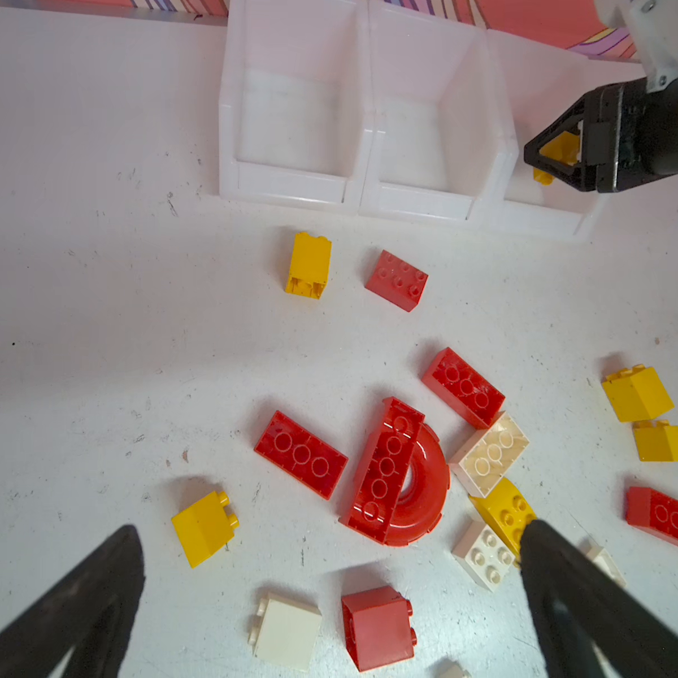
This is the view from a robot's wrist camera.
Input: Suppose the yellow sloped lego at (x=506, y=512) gets towed away from the yellow brick at (x=634, y=389). Which side of the yellow sloped lego at (x=506, y=512) is at the back, right or left?
[a] right [b] left
Output: a
Input: For a viewer looking at a mirror reflection of this photo, which item sits on the left-hand side, the yellow sloped lego at (x=506, y=512) or the yellow brick at (x=634, y=389)?
[a] the yellow sloped lego [b] the yellow brick
Output: b
